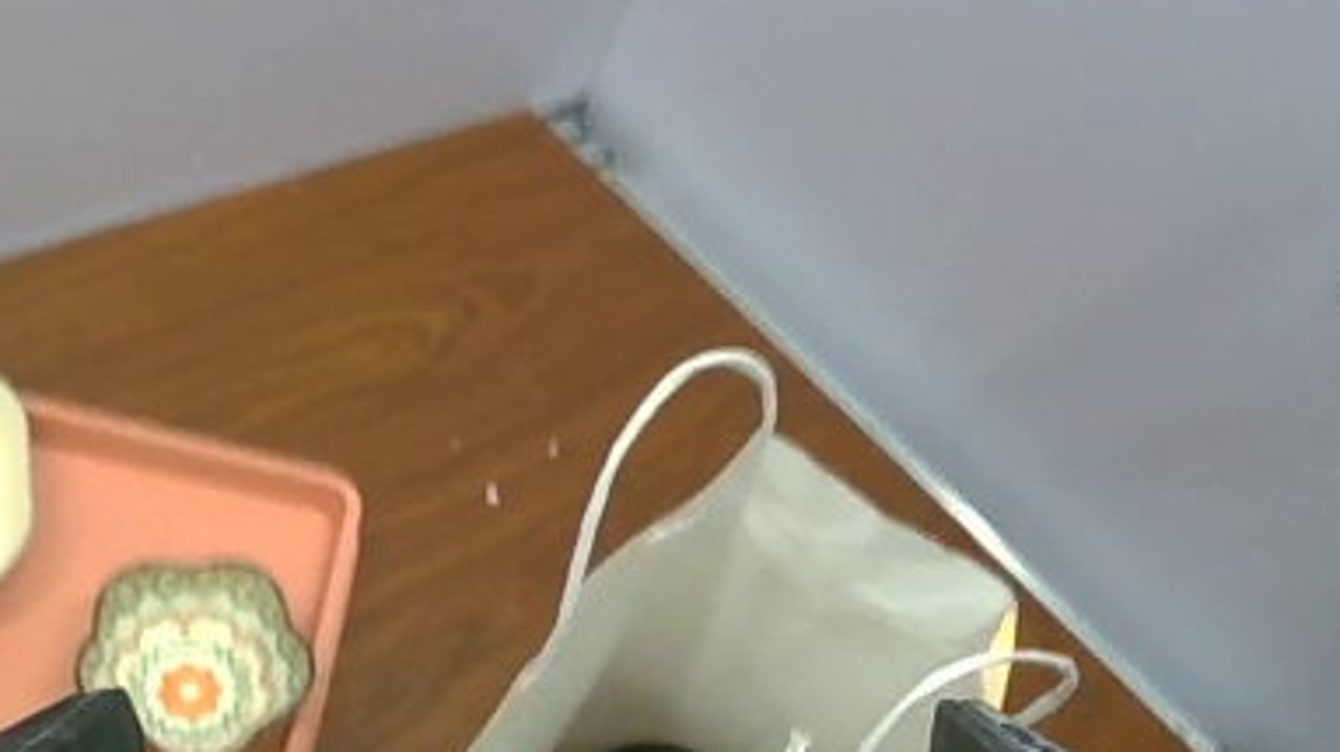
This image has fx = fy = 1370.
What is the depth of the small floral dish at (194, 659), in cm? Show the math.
Real size ≈ 9.9 cm
Opposite edges: (112, 578), (283, 723)
Apparent size = √((283 − 112)² + (723 − 578)²) = 224 px
Depth = focal length × real size ÷ apparent size = 1370 × 9.9 ÷ 224 = 60.5 cm
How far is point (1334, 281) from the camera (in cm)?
73.9
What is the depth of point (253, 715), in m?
0.595
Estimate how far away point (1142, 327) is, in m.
0.824
